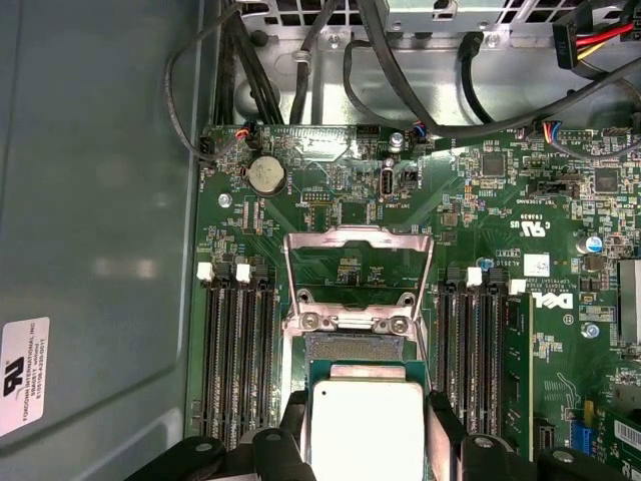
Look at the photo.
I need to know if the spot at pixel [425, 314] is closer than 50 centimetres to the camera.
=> yes
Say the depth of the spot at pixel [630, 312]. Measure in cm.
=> 19.4
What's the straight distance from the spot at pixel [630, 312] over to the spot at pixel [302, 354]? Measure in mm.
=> 165
